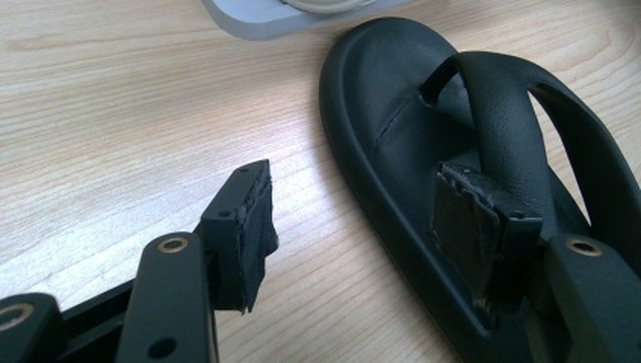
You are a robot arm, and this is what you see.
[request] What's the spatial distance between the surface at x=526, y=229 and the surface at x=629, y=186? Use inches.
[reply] It comes to 4.9 inches.
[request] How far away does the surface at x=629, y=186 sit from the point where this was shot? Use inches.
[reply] 5.8 inches from the camera.
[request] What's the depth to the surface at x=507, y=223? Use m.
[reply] It's about 0.071 metres away.
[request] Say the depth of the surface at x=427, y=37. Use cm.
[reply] It's 19.9 centimetres away.
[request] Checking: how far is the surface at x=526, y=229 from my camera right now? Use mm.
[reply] About 71 millimetres.
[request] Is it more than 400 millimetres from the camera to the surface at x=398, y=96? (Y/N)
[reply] N
